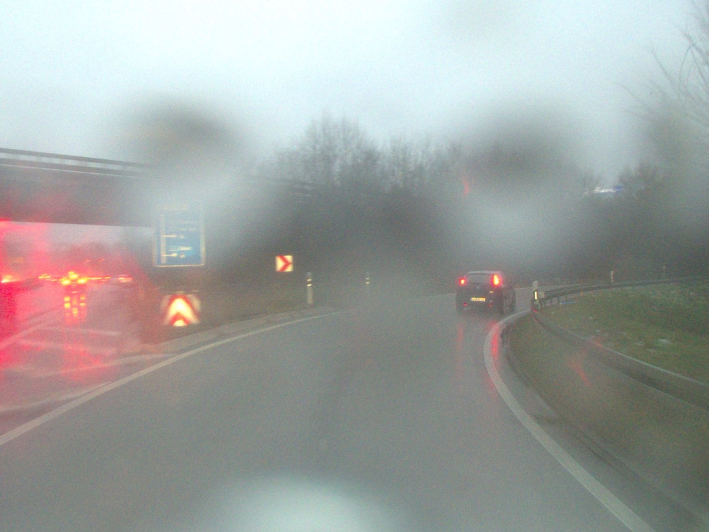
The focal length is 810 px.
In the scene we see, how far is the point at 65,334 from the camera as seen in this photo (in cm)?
1716

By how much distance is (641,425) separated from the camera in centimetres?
797

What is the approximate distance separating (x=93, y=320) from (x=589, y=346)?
10.4m

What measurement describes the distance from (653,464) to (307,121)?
806 inches

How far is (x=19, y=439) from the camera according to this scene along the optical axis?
695 cm

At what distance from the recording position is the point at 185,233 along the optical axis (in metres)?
40.9

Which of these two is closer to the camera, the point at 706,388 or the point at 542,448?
the point at 706,388

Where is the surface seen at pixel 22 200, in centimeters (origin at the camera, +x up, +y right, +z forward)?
(337, -1775, 4243)

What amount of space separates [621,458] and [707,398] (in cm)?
135

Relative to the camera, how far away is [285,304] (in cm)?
2605

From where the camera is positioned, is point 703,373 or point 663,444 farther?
point 663,444

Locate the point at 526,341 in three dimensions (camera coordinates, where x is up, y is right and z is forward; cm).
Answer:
(-147, 351, 1666)

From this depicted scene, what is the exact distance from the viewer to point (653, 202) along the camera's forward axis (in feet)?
76.8

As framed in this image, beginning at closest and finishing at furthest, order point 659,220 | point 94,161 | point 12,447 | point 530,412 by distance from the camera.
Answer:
point 12,447 < point 530,412 < point 659,220 < point 94,161

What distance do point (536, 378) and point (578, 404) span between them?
2.39m

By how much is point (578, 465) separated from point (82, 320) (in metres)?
13.0

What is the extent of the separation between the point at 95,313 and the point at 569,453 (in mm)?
12648

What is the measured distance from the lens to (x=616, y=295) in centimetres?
3292

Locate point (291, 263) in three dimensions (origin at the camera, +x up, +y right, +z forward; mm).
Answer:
(92, -2059, 26107)

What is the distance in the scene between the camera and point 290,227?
26120 mm

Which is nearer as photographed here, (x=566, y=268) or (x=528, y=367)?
(x=528, y=367)

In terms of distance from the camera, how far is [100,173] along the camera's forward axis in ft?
130

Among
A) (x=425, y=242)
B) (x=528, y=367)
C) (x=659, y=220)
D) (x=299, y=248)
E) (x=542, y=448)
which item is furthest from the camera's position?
(x=425, y=242)
